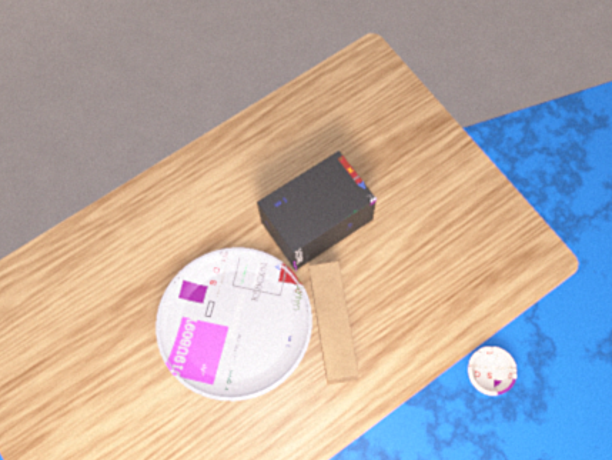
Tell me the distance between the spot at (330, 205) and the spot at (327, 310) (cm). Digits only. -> 11.8
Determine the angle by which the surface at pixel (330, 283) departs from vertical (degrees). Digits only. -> 90
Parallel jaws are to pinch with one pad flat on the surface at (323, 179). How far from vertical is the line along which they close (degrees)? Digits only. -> 0
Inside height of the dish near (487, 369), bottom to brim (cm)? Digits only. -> 1.9
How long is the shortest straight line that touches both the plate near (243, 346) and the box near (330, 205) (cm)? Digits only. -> 0.5
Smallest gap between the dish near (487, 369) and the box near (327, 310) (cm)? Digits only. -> 12.2
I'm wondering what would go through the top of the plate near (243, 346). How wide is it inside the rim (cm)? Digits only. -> 17.0
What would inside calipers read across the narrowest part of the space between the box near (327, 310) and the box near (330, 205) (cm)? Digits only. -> 1.3
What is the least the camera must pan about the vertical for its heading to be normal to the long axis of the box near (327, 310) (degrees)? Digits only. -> 81
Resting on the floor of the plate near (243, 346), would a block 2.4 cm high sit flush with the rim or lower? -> no
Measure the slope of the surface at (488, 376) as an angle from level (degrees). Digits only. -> 0
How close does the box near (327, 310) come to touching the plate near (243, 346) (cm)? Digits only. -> 0.5
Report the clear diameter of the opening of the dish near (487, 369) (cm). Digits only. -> 4.6
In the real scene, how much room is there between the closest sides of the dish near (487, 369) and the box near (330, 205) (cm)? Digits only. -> 19.8
